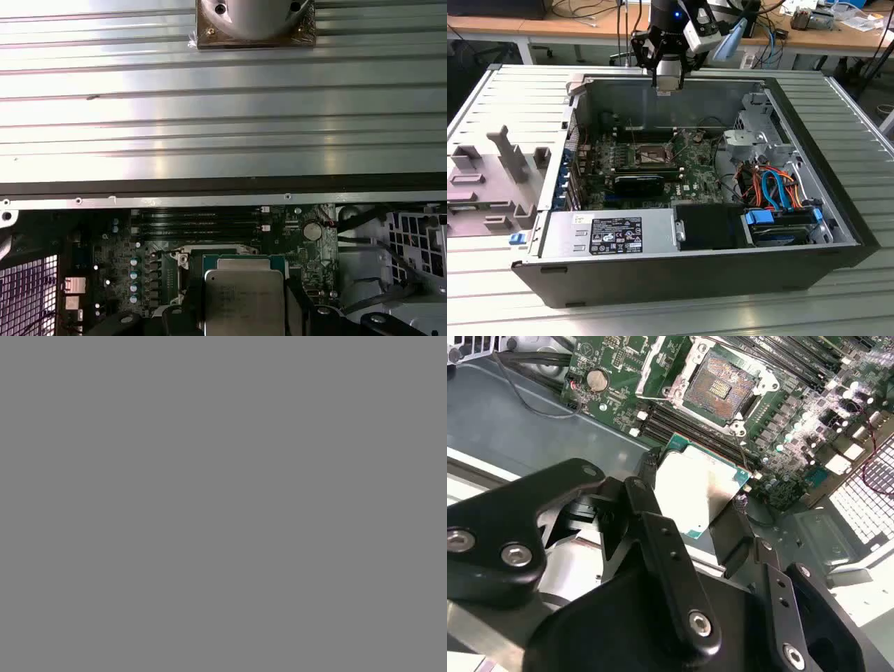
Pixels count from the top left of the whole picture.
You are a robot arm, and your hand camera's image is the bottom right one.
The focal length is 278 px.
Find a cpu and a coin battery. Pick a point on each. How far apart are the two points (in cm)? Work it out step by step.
Cpu: pixel (702, 479), depth ≈ 14.3 cm
Coin battery: pixel (595, 379), depth ≈ 27.3 cm
Difference across the image ≈ 14.2 cm
Depth difference = 27.3 - 14.3 = 13.0 cm
Straight-line distance = sqrt(difference across the image^2 + depth difference^2) = sqrt(14.2^2 + 13.0^2) = 19.3 cm
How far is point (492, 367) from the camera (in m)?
0.271
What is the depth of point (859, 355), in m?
0.259
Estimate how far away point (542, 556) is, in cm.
6.6
